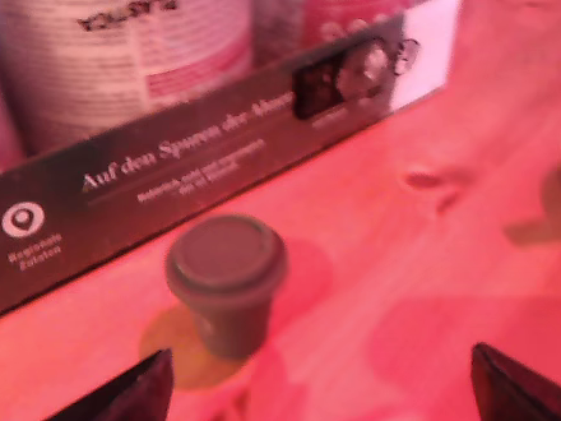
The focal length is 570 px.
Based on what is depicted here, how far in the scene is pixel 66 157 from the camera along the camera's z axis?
0.183 metres

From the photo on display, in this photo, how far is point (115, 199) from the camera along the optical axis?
0.666 feet

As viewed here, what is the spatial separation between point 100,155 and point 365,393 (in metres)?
0.114

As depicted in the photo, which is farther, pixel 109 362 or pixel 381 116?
pixel 381 116

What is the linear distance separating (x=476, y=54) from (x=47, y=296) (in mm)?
271

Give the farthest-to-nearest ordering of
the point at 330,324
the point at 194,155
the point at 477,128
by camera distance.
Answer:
the point at 477,128, the point at 194,155, the point at 330,324

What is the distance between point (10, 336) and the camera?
19.4 centimetres

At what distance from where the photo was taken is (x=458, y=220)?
23.5 centimetres

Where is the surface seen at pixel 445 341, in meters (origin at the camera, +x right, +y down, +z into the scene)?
(0.055, 0.044, 0.190)

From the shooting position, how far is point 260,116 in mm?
229

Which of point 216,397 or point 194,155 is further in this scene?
point 194,155

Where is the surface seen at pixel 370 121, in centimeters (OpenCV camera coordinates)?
(4.4, -4.3, 28.2)

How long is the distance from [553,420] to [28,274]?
0.167 metres

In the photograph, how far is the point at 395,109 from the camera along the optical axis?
0.291 meters

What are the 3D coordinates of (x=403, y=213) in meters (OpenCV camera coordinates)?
(0.051, 0.001, 0.238)

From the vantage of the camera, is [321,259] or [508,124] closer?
[321,259]

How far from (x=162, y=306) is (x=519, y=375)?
0.426 feet

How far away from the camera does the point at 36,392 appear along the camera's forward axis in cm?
17.8

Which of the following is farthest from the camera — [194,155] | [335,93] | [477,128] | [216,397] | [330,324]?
[477,128]

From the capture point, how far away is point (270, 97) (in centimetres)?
22.8

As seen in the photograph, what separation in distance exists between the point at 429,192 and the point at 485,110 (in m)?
0.077

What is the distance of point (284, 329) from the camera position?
19.5 cm

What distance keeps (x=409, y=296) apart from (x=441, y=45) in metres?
0.145
